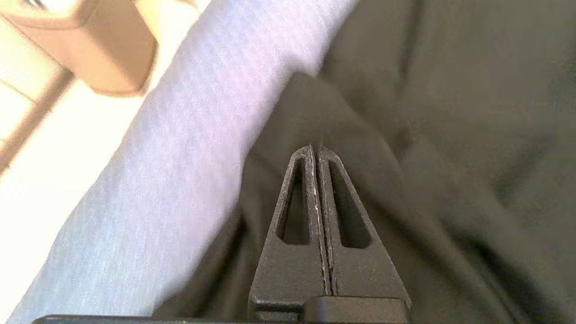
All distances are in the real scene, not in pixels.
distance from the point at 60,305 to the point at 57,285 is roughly 0.010 m
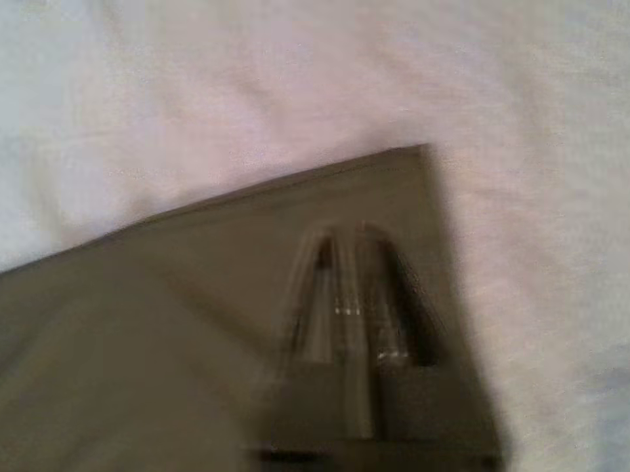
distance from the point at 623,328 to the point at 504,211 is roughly 0.066 m
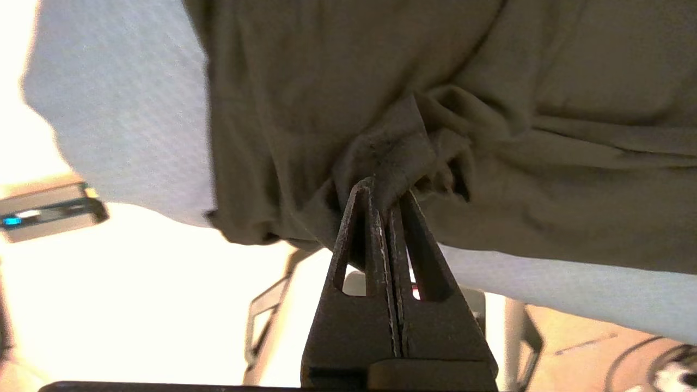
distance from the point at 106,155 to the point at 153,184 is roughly 0.035 m
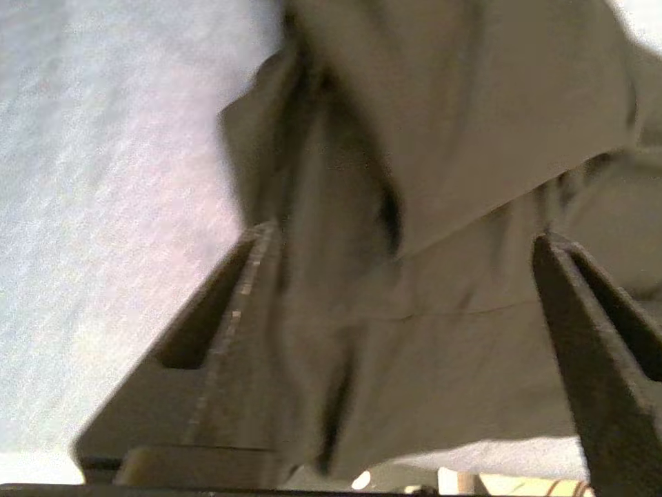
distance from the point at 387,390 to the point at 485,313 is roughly 0.070 m
